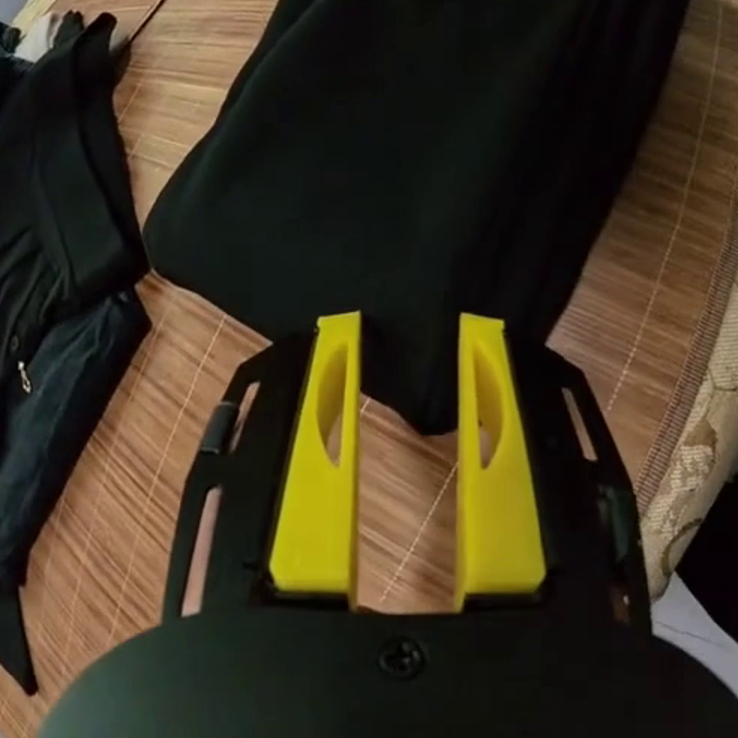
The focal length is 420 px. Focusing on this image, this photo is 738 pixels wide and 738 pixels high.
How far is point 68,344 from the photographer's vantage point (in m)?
0.39

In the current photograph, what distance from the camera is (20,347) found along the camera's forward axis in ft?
1.31

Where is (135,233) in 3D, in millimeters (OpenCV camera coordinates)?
(-258, -143, 410)

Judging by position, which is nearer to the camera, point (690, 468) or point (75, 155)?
point (690, 468)

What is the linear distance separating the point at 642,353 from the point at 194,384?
14.37 inches

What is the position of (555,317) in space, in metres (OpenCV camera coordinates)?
(0.127, -0.034, 0.269)

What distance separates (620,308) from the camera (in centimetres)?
25.8

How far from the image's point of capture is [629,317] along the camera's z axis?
0.26 meters

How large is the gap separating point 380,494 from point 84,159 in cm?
50.1

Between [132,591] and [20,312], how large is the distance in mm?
337

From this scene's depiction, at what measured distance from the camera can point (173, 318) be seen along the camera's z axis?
0.39 meters

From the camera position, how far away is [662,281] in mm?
247

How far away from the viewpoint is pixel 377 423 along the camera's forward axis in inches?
12.46

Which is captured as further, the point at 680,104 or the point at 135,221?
the point at 135,221

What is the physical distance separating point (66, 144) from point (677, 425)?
70.0 cm

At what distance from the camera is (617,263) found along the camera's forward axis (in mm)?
260

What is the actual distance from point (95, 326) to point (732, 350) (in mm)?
552

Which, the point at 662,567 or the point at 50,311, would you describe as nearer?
the point at 662,567

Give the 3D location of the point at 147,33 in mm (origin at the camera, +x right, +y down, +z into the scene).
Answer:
(-356, -502, 472)

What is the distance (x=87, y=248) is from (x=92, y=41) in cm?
36.3

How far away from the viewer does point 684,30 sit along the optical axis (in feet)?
0.79
